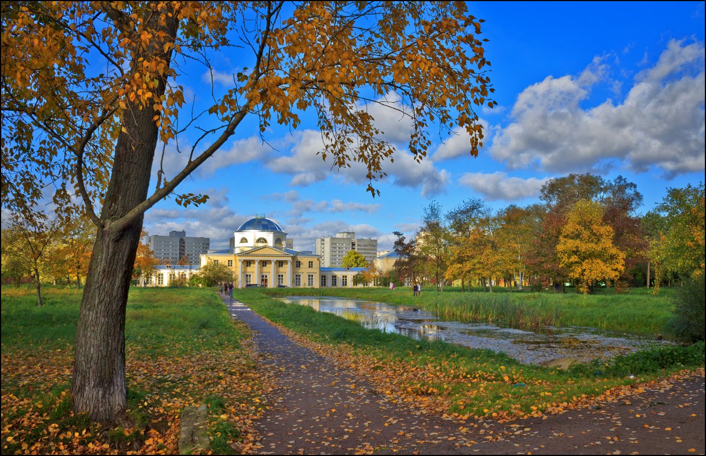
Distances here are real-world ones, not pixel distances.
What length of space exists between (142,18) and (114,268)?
3.05 metres

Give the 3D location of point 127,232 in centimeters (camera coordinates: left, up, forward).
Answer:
(285, -6, 587)

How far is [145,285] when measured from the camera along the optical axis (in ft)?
219

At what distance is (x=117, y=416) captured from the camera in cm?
571

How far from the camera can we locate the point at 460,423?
5.96 metres

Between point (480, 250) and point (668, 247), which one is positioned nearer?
point (668, 247)

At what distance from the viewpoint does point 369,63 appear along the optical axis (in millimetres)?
6230

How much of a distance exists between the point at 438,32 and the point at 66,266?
26.0 m

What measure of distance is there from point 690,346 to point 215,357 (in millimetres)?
10995

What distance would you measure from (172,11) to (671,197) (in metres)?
15.9

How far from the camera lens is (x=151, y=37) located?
5.12 meters

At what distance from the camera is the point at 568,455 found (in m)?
4.63

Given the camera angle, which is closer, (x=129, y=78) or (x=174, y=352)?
(x=129, y=78)

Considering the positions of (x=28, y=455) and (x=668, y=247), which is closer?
(x=28, y=455)

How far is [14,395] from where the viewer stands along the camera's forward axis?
21.4ft

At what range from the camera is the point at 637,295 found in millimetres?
27031

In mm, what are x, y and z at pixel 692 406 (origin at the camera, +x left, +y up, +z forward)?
(-4325, -2280, 5938)

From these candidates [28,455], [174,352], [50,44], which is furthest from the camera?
[174,352]

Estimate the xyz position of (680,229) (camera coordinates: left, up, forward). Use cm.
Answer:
(-912, -6, 1295)

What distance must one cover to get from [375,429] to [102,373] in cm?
347

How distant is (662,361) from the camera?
372 inches

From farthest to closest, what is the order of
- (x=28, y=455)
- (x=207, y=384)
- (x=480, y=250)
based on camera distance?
(x=480, y=250) → (x=207, y=384) → (x=28, y=455)

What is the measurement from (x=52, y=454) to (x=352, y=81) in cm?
558
